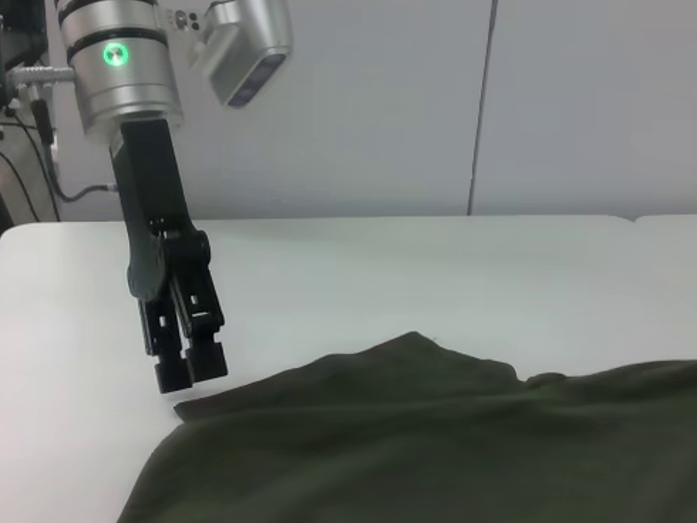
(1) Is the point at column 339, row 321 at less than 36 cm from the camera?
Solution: no
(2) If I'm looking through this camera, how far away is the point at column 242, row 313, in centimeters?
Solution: 63.7
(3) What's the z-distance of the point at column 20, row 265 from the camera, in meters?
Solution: 0.692
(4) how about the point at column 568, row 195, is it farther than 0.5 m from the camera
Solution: yes
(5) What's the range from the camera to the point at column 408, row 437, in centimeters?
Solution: 49.2
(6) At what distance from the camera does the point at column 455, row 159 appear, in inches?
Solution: 33.7
